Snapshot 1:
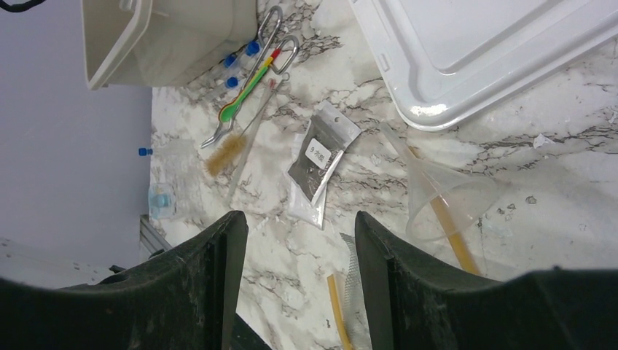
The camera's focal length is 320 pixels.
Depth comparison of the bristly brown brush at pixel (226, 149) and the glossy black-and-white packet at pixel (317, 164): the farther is the bristly brown brush.
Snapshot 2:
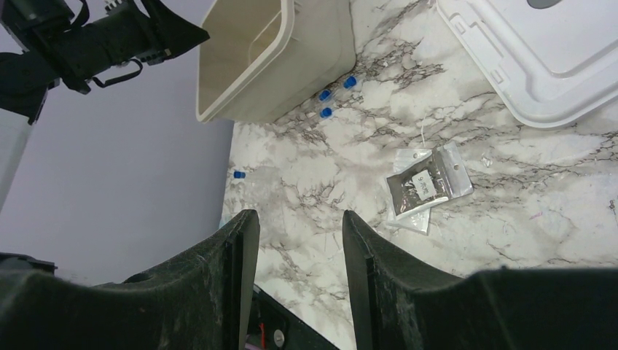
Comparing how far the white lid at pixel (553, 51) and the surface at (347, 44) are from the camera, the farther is the surface at (347, 44).
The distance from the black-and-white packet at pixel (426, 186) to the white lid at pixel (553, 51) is 16.3 cm.
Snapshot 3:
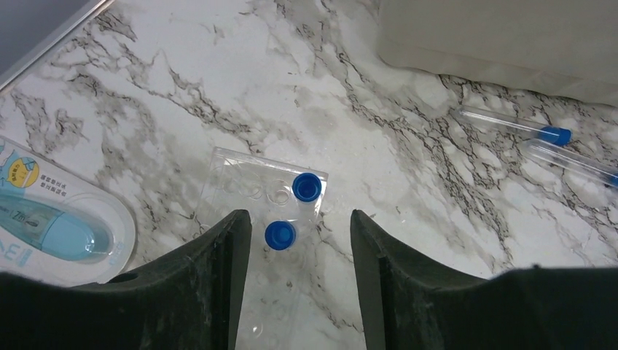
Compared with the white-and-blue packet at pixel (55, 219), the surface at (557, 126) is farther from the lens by 3.9 cm.
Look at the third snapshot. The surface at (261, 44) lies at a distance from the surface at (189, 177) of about 12.0 cm.
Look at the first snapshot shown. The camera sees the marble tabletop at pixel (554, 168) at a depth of 18.9 cm.
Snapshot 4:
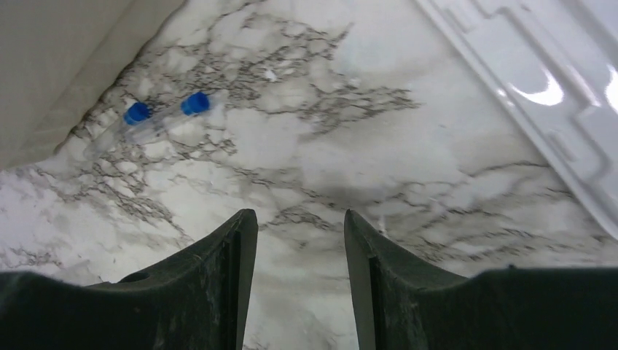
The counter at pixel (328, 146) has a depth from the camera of 19.3 cm.
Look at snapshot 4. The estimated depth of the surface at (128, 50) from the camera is 22.3 cm.
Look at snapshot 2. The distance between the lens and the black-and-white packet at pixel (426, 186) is 34.8 cm.
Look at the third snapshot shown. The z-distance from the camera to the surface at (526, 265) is 22.3 cm.
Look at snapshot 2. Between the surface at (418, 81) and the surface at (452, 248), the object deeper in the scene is the surface at (418, 81).
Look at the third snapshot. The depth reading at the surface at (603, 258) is 22.4 cm.
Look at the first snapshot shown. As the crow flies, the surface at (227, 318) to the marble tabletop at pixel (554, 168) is 20.1 cm.
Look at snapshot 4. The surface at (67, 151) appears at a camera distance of 29.9 cm.
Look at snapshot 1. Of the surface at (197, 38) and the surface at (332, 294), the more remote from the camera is the surface at (197, 38).
